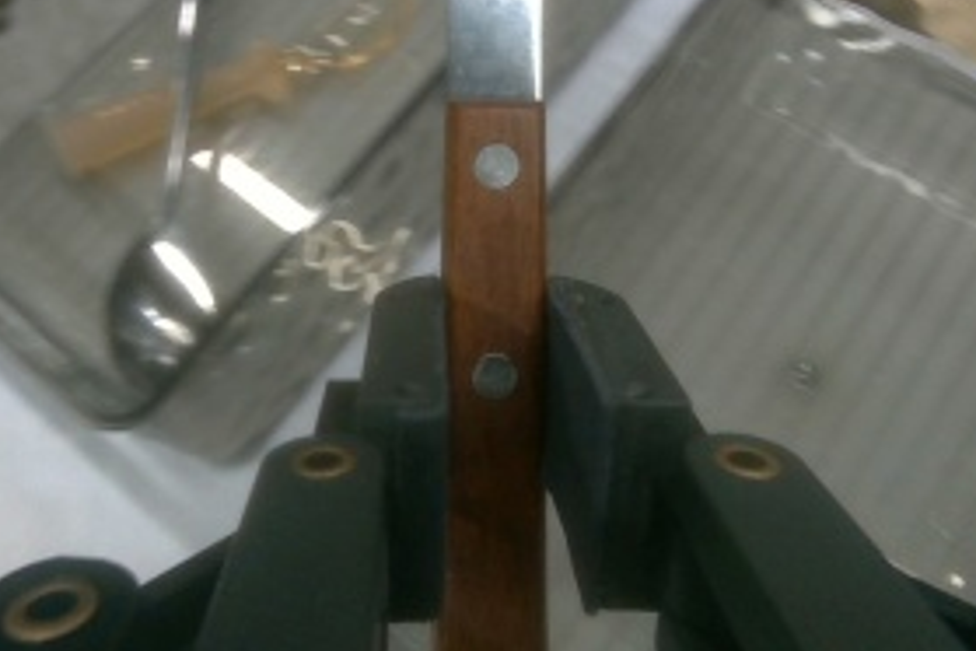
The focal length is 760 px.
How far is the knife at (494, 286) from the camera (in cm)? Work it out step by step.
Real span ≈ 1.2 cm
Edges: (446, 286), (543, 286)
Span in the image = 543 - 446 = 97 px
Distance from the camera = focal length * real span / span in the image = 760 * 1.2 / 97 = 9.4 cm
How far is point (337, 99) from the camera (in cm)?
26.6
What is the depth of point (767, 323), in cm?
22.8
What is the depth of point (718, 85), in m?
0.258
